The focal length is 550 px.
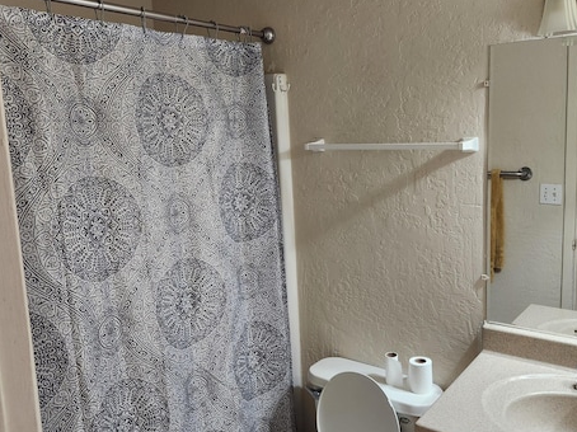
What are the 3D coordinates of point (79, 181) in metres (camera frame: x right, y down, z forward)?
(-0.57, -0.09, 1.52)

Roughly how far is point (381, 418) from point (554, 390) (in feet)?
1.90

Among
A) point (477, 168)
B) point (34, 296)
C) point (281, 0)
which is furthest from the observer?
point (281, 0)

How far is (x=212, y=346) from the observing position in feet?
6.16

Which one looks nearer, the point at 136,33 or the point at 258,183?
the point at 136,33

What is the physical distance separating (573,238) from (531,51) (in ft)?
1.85

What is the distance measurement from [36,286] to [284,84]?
3.69 ft

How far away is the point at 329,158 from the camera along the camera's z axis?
2.02m

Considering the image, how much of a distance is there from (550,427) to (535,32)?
3.61 feet

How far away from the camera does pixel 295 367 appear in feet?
7.43

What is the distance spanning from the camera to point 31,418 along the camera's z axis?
0.40 meters

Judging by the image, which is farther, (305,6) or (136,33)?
(305,6)

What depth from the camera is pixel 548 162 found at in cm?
159

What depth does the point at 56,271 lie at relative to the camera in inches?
57.6

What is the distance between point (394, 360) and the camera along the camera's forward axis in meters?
1.89

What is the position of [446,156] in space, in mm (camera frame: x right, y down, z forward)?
(513, -191, 1741)

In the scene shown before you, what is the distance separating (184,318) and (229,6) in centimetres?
123

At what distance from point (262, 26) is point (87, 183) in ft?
3.18

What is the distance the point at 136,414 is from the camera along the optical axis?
1663mm

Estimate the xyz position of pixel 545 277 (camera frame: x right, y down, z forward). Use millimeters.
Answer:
(794, 190, 1639)

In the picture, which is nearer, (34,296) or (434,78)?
(34,296)

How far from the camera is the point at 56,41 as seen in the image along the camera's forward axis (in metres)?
1.46

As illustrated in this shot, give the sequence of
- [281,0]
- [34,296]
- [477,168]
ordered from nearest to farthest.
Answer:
[34,296]
[477,168]
[281,0]
